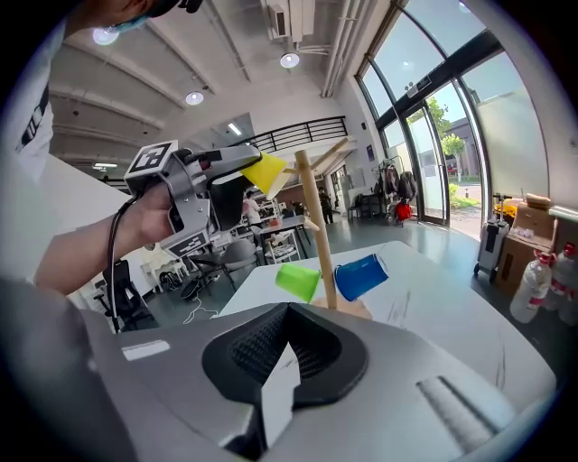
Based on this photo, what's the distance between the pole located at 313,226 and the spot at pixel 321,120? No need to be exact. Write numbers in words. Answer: Five hundred fifty-seven centimetres
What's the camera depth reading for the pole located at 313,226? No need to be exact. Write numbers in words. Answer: Twenty-one centimetres
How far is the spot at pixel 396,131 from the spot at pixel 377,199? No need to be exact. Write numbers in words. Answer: One hundred ninety-four centimetres
